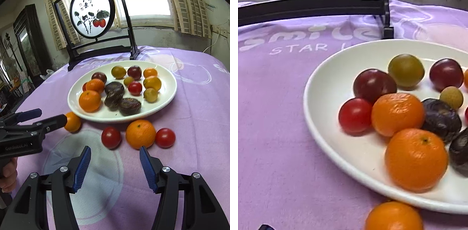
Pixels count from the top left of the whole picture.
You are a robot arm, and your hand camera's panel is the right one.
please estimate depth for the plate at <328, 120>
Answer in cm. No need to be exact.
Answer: 23 centimetres
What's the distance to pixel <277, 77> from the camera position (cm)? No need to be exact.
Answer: 31 centimetres
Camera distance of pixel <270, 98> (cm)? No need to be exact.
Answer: 28 centimetres
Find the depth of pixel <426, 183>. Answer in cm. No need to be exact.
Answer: 16 centimetres
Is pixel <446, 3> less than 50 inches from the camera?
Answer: Yep
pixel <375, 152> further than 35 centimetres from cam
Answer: Nope
